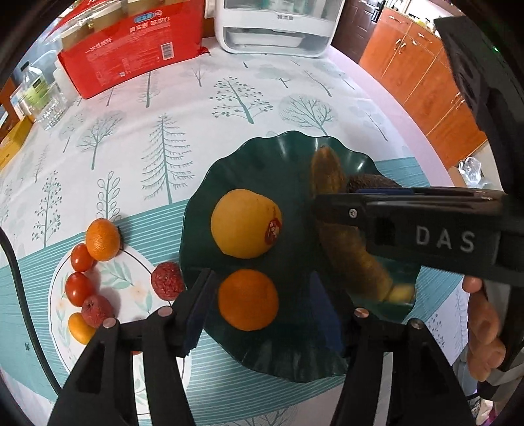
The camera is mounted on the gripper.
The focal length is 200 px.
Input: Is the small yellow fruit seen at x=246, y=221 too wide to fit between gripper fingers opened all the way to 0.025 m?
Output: yes
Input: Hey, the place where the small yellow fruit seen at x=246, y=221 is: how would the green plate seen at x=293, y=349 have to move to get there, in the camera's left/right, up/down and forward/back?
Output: left: 0.037 m, up: 0.106 m and back: 0.003 m
